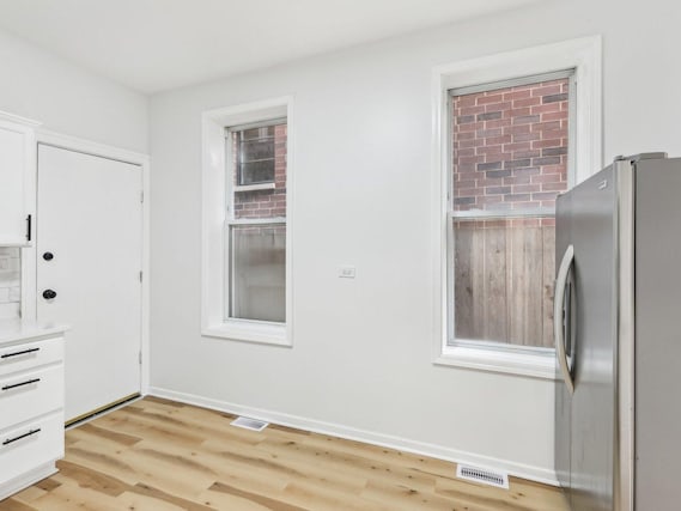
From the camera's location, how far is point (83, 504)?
6.55 feet

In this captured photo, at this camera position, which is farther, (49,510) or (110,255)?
(110,255)

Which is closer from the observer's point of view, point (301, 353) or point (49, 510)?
point (49, 510)

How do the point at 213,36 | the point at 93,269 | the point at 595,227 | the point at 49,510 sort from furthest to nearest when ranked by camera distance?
the point at 93,269
the point at 213,36
the point at 49,510
the point at 595,227

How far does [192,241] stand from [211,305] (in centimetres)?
58

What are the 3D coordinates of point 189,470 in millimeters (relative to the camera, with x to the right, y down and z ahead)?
(-903, 1290, 2293)

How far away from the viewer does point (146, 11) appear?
2273 millimetres

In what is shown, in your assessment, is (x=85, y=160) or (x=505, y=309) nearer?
(x=505, y=309)

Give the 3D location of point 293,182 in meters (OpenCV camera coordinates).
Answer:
(-0.35, -0.55, 2.86)

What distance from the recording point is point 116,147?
3.18 meters

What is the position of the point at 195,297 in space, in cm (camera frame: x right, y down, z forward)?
(-124, 36, 329)

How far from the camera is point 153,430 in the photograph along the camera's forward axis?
2810 millimetres

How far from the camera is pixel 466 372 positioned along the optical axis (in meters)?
2.36

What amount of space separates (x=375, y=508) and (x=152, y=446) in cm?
156

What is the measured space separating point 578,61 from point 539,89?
0.27 metres

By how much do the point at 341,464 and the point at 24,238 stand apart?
7.88 ft

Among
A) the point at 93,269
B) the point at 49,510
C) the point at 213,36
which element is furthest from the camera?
the point at 93,269

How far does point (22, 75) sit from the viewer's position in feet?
8.56

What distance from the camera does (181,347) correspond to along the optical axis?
335 cm

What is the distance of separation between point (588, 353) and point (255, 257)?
2.59 meters

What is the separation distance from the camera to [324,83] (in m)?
2.76

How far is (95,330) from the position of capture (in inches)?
121

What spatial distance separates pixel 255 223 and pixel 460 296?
5.88ft
